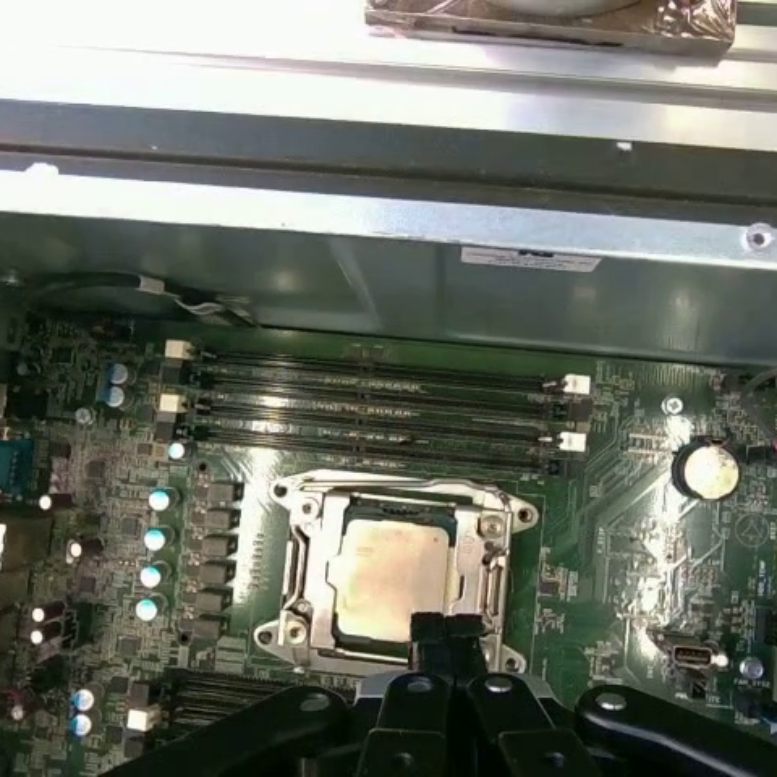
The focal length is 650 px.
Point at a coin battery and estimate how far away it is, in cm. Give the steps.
Location: (706, 468)
Opposite edges: (672, 463), (740, 476)
Apparent size = sqrt((740 - 672)^2 + (476 - 463)^2) = 69 px
True size ≈ 2.4 cm
Depth = focal length * true size / apparent size = 650 * 2.4 / 69 = 22.6 cm
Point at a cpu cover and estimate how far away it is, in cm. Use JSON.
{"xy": [314, 544], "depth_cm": 24.0}
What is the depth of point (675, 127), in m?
0.274
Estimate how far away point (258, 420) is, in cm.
24.9
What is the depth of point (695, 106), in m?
0.274
